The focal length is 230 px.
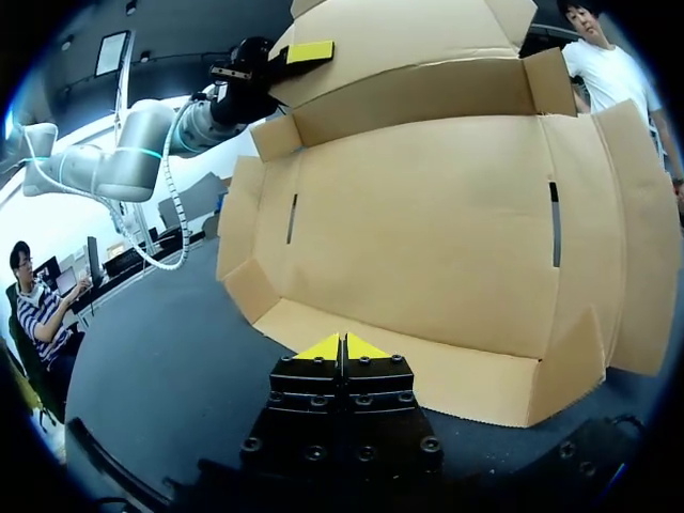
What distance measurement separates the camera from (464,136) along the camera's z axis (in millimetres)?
106

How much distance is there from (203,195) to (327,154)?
3048 millimetres

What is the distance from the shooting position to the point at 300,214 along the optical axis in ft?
0.604

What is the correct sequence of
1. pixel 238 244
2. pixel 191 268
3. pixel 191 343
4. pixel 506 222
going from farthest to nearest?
pixel 191 268 → pixel 238 244 → pixel 191 343 → pixel 506 222

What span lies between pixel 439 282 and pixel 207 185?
10.676 feet

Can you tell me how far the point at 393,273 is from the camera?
13.0 centimetres

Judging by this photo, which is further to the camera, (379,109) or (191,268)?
(191,268)

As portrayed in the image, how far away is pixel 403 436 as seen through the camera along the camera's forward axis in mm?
48

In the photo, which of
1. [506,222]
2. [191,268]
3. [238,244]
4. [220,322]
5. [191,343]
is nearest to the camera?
[506,222]

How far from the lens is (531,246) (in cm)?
8.1

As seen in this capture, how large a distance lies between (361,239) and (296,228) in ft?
0.217

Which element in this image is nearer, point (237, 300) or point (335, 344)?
point (335, 344)

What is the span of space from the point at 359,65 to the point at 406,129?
0.063 meters

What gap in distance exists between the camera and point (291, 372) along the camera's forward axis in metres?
0.077

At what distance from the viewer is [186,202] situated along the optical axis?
2.309 m

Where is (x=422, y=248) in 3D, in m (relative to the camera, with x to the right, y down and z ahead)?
(0.043, -0.005, 0.120)

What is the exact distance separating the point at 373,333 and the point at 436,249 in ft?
0.200

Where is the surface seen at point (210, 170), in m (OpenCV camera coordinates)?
(-1.963, -1.261, 2.689)

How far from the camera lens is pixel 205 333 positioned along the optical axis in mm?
157

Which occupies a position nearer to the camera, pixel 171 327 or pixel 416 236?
pixel 416 236

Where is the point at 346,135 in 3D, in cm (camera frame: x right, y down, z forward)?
(0.2, -9.9, 16.4)

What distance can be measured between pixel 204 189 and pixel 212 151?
691mm

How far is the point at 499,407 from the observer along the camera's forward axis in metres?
0.060
